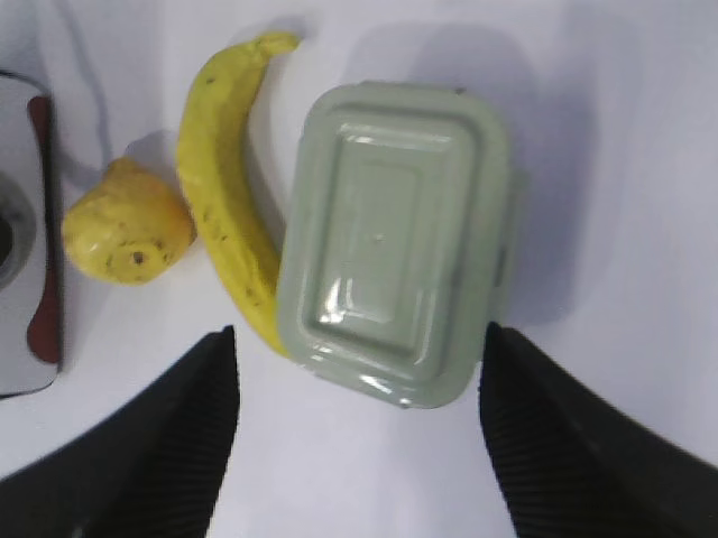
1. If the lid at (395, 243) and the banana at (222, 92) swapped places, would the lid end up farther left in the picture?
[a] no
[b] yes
b
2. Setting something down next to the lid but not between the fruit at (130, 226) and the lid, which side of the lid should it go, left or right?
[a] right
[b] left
a
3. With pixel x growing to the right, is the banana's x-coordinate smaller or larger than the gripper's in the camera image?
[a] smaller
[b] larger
a
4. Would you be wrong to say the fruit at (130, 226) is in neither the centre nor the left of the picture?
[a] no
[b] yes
b
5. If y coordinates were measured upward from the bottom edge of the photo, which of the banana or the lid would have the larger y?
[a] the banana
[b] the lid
a
